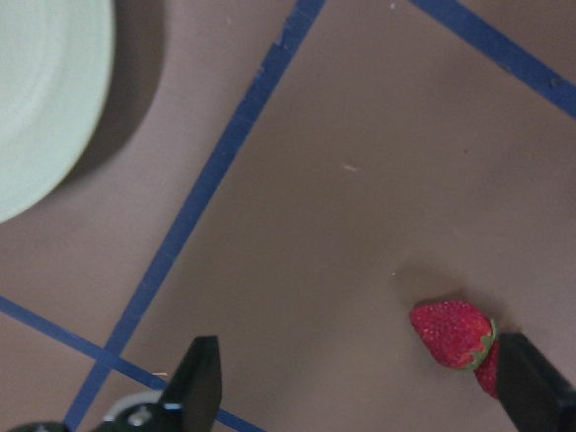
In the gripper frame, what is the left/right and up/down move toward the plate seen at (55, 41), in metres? 0.120 meters to the left and 0.109 meters up
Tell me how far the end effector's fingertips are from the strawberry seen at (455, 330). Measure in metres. About 0.069 meters
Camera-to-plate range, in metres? About 0.185 meters
